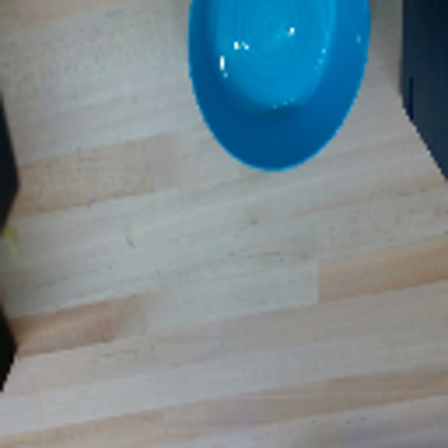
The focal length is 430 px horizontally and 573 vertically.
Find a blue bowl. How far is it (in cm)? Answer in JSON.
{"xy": [260, 103], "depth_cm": 32.9}
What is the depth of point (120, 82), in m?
0.324
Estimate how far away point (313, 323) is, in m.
0.408
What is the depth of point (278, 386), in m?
0.438
